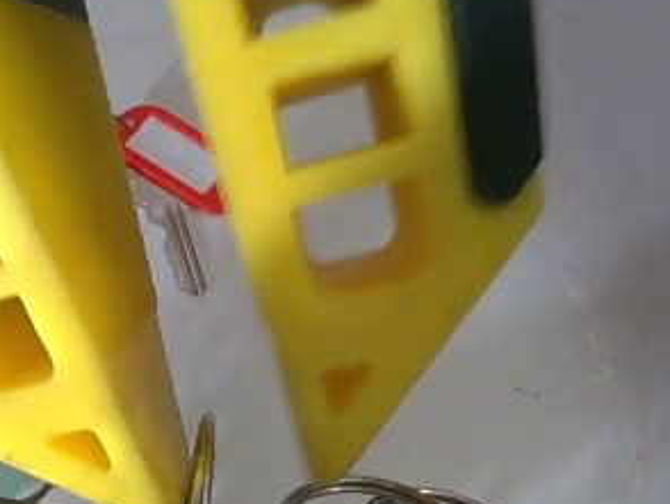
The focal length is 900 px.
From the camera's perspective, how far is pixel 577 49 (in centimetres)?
31.7

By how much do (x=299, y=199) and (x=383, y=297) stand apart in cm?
1.2

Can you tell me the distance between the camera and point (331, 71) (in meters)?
0.07

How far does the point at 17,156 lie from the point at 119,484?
0.03m

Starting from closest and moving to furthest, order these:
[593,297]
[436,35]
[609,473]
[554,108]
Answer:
[436,35]
[609,473]
[593,297]
[554,108]

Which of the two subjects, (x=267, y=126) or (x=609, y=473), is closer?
(x=267, y=126)

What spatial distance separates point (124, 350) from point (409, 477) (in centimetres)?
17.0

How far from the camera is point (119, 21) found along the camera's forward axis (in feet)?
0.98

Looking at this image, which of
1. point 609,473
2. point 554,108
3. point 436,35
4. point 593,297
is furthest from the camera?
point 554,108

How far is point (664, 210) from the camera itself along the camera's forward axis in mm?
293

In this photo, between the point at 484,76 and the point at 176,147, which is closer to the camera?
the point at 484,76

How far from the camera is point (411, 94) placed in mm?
72

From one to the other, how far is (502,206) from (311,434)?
0.03 meters

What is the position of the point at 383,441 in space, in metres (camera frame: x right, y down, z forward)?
(0.013, 0.052, 0.249)

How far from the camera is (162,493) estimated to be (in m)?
0.09

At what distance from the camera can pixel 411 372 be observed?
85mm

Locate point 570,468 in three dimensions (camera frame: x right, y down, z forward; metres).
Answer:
(0.062, 0.058, 0.253)

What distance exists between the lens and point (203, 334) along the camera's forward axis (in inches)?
10.02

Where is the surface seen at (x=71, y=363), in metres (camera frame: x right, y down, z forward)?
(-0.024, 0.010, 0.079)

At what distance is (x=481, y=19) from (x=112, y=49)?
0.24 meters

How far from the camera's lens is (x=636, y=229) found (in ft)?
0.95
